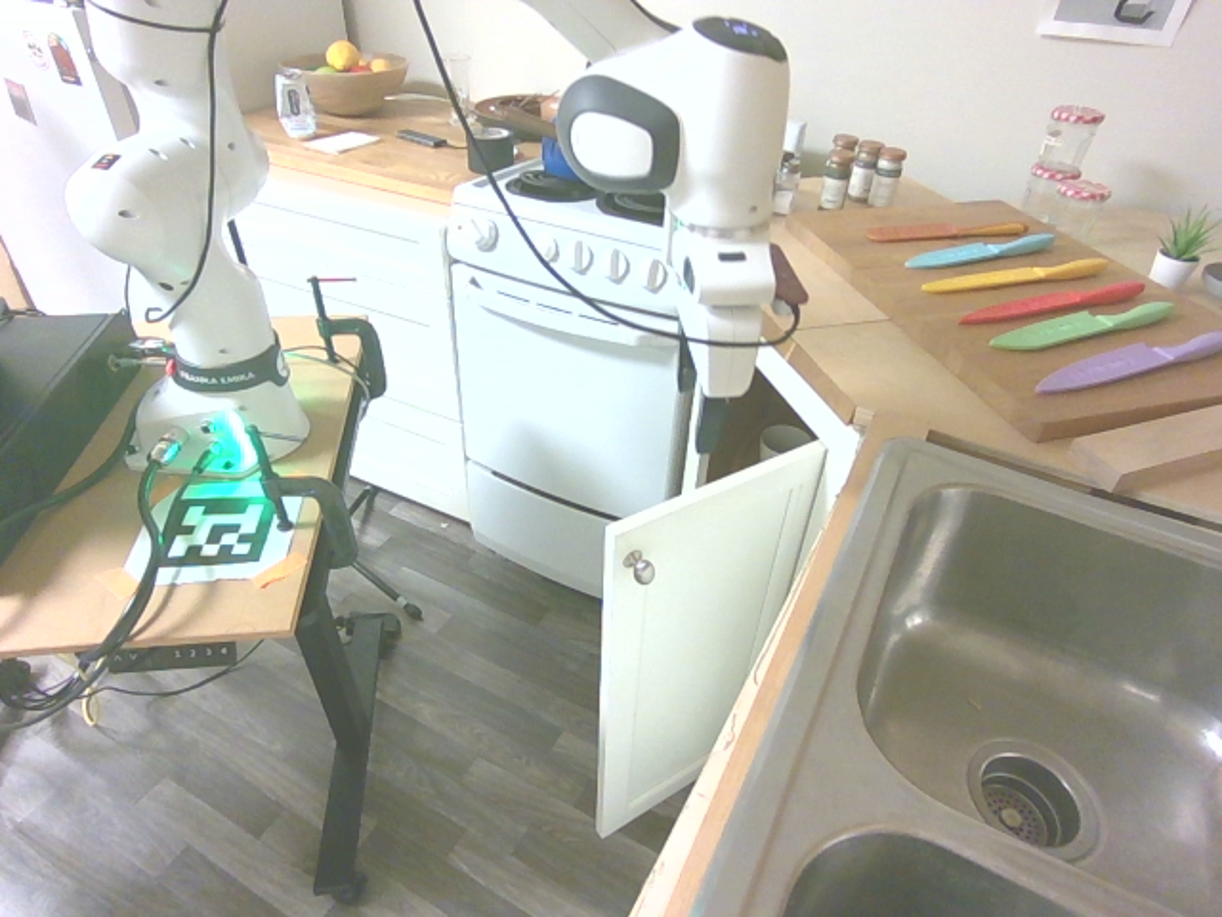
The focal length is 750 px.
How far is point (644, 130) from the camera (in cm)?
54.8
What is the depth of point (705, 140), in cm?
54.4
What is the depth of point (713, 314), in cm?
58.6
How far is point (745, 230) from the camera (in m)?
0.586
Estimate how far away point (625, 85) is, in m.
0.551
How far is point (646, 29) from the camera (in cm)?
63.5
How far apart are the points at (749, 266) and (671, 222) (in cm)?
7.7
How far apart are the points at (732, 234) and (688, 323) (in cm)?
11.4
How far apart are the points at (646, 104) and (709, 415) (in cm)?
26.9
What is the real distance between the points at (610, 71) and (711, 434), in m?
0.320
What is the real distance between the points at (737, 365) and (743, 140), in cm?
16.6
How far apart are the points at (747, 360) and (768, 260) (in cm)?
7.9
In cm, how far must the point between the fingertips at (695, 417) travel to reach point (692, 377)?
4.5
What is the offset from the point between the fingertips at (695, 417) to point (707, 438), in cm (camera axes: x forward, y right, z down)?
-4.6, 0.6, 2.3
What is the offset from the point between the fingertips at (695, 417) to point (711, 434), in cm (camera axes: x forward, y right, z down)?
-5.0, 0.9, 1.9
